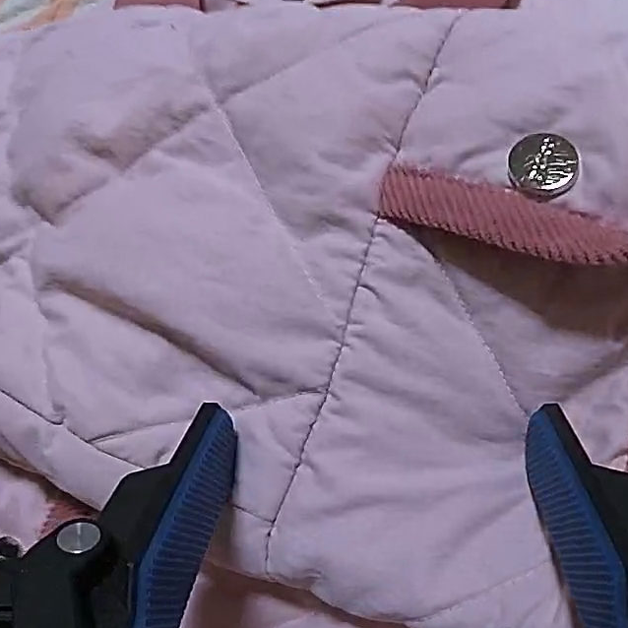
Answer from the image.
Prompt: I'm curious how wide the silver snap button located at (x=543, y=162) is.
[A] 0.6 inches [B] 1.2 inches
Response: [A]

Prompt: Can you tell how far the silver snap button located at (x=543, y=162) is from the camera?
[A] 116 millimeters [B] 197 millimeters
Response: [A]

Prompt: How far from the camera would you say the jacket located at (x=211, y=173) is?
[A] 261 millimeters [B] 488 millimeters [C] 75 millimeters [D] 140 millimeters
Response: [D]

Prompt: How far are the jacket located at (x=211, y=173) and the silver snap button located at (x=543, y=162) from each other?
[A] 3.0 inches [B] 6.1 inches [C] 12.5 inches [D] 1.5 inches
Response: [A]

